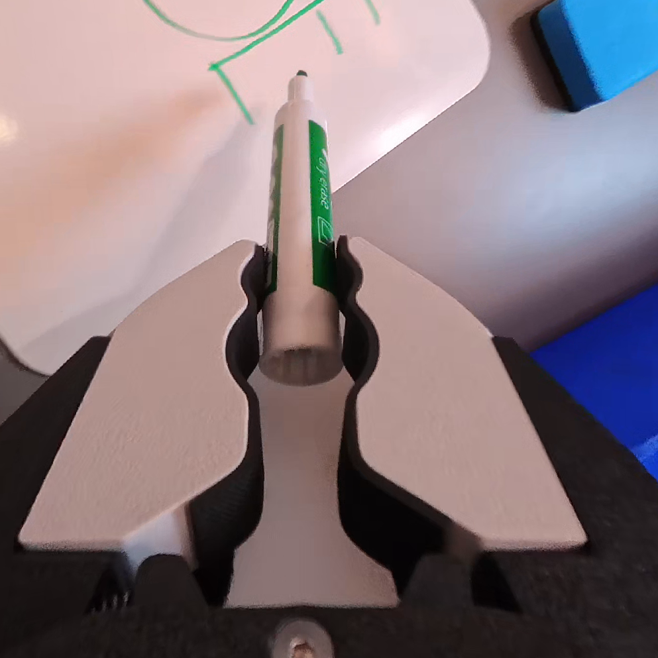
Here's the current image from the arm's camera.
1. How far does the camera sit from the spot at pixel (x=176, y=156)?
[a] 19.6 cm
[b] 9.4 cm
a
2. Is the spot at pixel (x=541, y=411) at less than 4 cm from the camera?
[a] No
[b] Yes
a
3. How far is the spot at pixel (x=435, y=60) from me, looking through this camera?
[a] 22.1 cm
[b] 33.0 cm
a
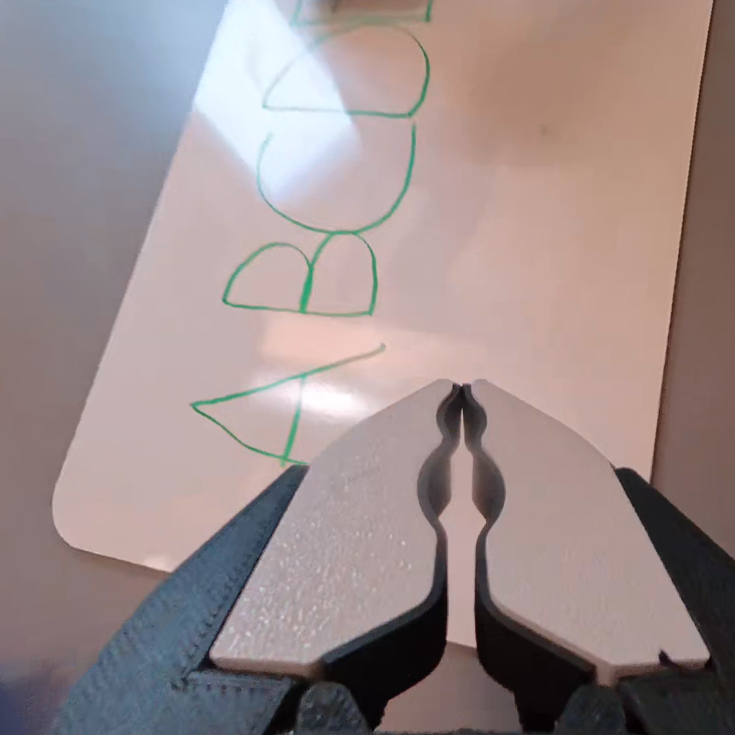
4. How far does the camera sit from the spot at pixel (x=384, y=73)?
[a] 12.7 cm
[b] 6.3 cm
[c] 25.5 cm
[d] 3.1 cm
c
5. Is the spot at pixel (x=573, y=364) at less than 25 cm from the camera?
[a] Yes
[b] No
a
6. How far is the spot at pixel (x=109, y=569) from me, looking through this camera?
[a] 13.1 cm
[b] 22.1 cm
b
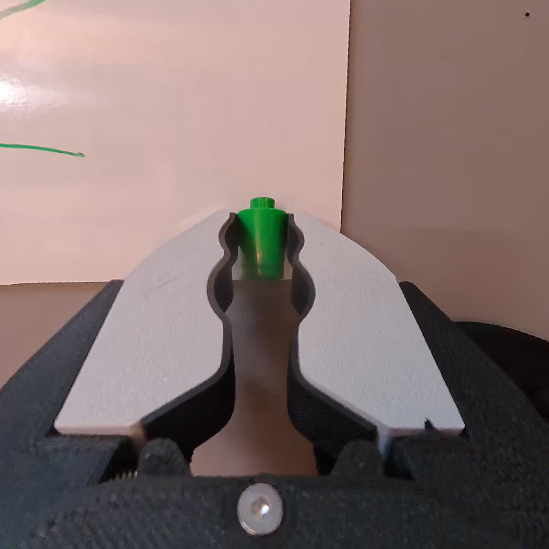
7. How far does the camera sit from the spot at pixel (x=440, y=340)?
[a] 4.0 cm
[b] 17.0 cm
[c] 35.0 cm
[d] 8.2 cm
d
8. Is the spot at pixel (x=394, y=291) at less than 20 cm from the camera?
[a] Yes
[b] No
a
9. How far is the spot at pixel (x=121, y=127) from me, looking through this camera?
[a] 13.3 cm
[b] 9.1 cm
a
